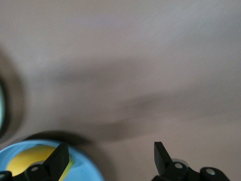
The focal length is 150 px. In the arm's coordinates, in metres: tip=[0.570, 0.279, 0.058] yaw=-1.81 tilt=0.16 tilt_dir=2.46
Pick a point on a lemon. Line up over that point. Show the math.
Lemon: pixel (26, 161)
Where the gripper would land: (117, 117)
Error right in the image ≈ -0.126 m
Error up in the image ≈ -0.049 m
Image right, in the arm's axes = (cos(yaw), sin(yaw)) = (cos(-1.81), sin(-1.81)) = (-0.237, -0.972)
Image up, in the arm's axes = (-sin(yaw), cos(yaw)) = (0.972, -0.237)
Move = error right × image right + error up × image up = -0.126 × (-0.237, -0.972) + (-0.049) × (0.972, -0.237) = (-0.018, 0.134) m
Goal = tip + move = (0.570, 0.279) + (-0.018, 0.134) = (0.552, 0.413) m
Length of the move = √((-0.018)² + 0.134²) = 0.135 m
Lined up before moving (within 0.02 m)? 0.135 ≥ 0.02, so no
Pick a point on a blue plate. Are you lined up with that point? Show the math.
Blue plate: pixel (81, 169)
Where the gripper would land: (117, 117)
Error right in the image ≈ -0.063 m
Error up in the image ≈ -0.096 m
Image right, in the arm's axes = (cos(yaw), sin(yaw)) = (cos(-1.81), sin(-1.81)) = (-0.237, -0.972)
Image up, in the arm's axes = (-sin(yaw), cos(yaw)) = (0.972, -0.237)
Move = error right × image right + error up × image up = -0.063 × (-0.237, -0.972) + (-0.096) × (0.972, -0.237) = (-0.078, 0.084) m
Goal = tip + move = (0.570, 0.279) + (-0.078, 0.084) = (0.492, 0.363) m
Length of the move = √((-0.078)² + 0.084²) = 0.115 m
Lined up (within 0.02 m)? 0.115 ≥ 0.02, so no
